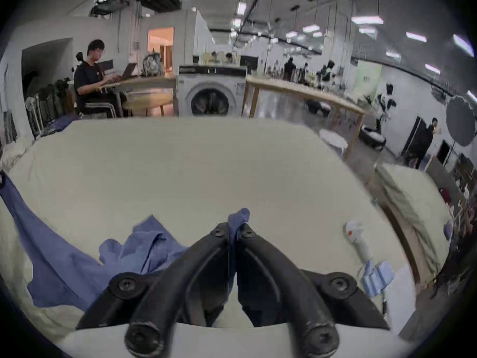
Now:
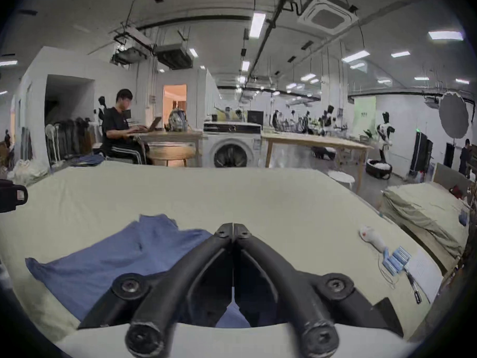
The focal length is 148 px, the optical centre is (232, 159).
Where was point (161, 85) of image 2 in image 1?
[146, 30]
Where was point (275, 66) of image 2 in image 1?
[275, 12]
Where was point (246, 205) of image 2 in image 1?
[206, 167]
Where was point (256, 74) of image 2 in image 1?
[253, 18]
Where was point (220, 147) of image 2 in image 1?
[198, 92]
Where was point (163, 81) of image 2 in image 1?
[148, 26]
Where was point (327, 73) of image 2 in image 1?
[333, 29]
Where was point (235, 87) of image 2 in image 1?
[229, 31]
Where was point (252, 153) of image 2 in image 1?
[235, 99]
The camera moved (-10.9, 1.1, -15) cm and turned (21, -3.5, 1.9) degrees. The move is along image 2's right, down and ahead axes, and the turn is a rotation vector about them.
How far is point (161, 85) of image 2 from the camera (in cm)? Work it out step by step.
Match in image 1: (146, 30)
Lens distortion: too large to triangulate
Estimated depth ≈ 566.6 cm
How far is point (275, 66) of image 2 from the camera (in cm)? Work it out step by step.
Match in image 1: (275, 12)
Lens distortion: too large to triangulate
Estimated depth ≈ 729.7 cm
